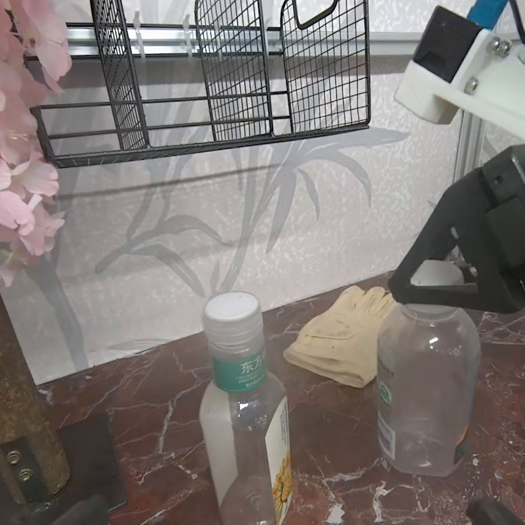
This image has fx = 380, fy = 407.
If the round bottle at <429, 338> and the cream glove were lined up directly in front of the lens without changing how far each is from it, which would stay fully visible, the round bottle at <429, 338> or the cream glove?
the round bottle
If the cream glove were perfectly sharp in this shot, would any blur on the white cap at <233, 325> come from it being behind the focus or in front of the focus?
in front of the focus
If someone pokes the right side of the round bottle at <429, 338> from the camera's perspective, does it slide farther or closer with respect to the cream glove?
closer
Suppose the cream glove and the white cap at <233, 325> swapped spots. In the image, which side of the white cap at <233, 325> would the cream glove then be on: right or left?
left
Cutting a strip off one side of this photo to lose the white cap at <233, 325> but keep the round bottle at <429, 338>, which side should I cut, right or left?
left
